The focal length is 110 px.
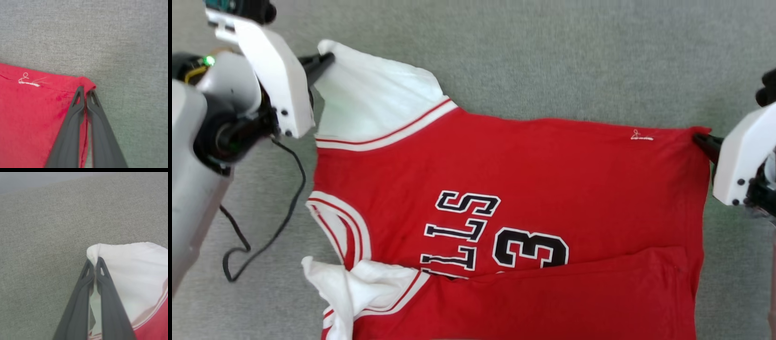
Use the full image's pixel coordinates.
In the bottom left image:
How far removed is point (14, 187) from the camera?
1.123 ft

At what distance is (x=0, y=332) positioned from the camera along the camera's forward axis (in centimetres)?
15.9

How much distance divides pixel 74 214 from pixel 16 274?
5.15 inches

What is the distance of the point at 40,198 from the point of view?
0.221m

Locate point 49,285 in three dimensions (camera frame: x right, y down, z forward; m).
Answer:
(-0.049, 0.042, 0.173)

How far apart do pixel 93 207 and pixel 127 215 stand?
6.6 centimetres

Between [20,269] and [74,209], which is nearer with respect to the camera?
[20,269]

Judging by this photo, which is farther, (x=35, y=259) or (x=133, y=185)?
(x=133, y=185)

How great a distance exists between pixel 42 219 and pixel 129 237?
152 millimetres

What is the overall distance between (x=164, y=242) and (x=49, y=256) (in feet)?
0.654

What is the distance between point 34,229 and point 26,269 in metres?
0.066

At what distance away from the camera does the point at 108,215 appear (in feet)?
0.675

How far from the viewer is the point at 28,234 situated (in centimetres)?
19.6

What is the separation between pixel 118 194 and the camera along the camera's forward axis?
0.735 ft

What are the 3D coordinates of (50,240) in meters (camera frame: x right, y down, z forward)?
(-0.054, -0.026, 0.192)

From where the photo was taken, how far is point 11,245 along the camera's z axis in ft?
0.626

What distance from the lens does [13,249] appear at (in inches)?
7.43

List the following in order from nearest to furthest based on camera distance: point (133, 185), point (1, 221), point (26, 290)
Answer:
point (26, 290) < point (1, 221) < point (133, 185)

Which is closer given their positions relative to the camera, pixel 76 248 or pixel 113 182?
pixel 76 248

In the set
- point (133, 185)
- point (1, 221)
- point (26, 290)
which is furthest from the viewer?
point (133, 185)

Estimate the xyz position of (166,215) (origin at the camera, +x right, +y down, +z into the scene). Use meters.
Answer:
(0.167, -0.083, 0.208)

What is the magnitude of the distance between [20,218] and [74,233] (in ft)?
0.309

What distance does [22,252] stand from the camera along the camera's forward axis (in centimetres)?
18.7
